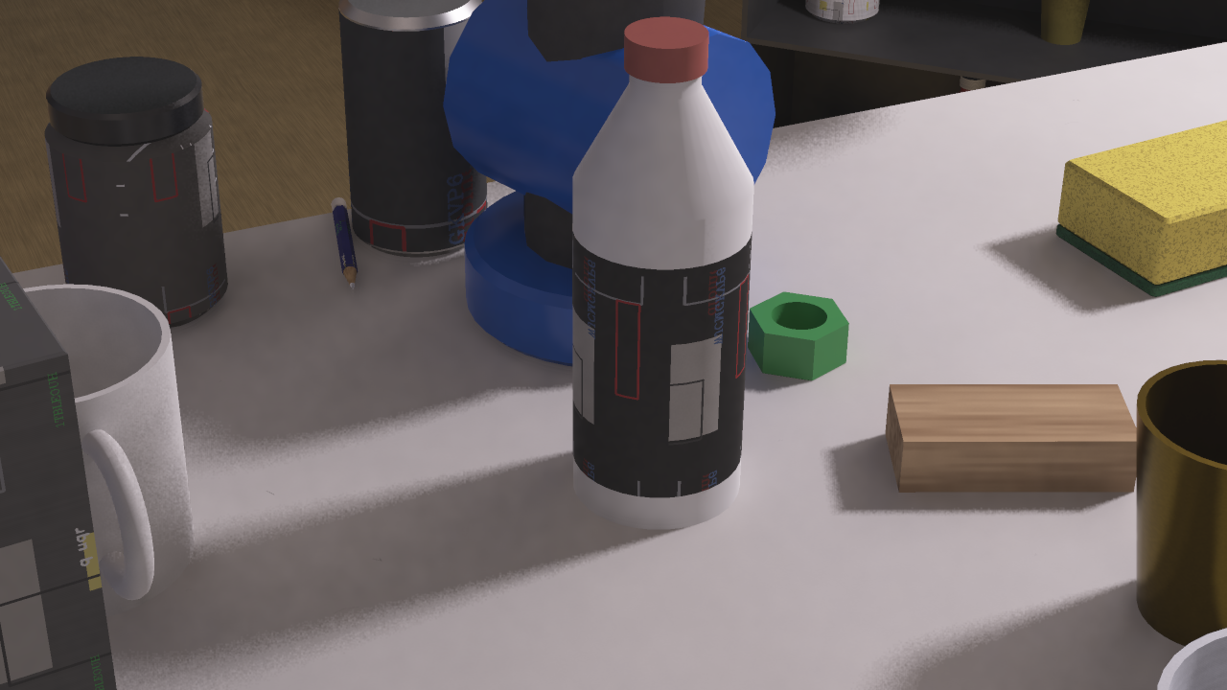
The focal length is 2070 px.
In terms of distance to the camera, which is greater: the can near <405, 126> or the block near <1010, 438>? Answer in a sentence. The farther one is the can.
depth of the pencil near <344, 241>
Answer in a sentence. It's roughly 99.3cm from the lens.
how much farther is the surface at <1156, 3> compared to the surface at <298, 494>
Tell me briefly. Around 158.1cm deeper.
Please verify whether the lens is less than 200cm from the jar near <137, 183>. yes
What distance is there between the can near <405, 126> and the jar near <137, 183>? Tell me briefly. approx 13.1cm
